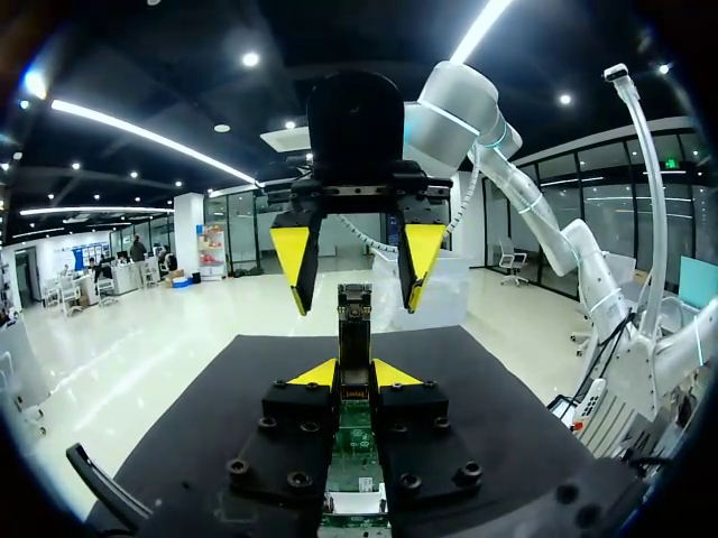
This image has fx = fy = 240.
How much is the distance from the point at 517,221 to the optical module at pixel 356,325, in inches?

Roughly 224.4 inches

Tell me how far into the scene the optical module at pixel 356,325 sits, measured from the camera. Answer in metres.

Roughly 0.110 metres

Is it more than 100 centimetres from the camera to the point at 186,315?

Yes

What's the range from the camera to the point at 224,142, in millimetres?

Roughly 2959 millimetres

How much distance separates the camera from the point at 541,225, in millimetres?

Roughly 499 millimetres

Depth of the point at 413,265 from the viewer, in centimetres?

Roughly 12.4 centimetres

